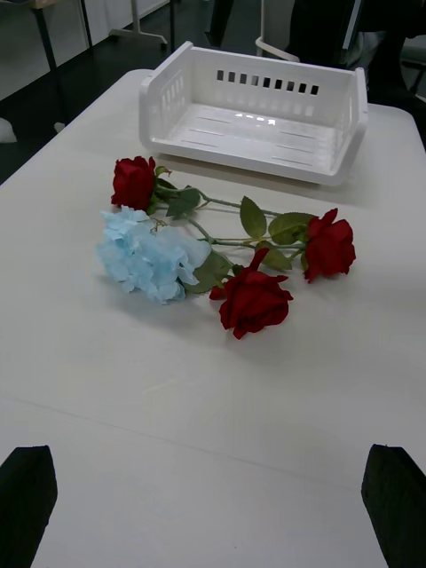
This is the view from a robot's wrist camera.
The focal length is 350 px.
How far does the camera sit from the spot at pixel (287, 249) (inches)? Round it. 20 in, roughly.
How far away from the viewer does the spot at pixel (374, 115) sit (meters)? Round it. It's 0.81 m away.
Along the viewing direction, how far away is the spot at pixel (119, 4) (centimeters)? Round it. Approximately 322 cm.
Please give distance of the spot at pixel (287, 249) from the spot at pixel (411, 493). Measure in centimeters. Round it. About 43 cm, straight-line.
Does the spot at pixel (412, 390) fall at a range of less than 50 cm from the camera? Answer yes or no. Yes
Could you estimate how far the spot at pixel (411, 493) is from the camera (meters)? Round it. Around 0.08 m.
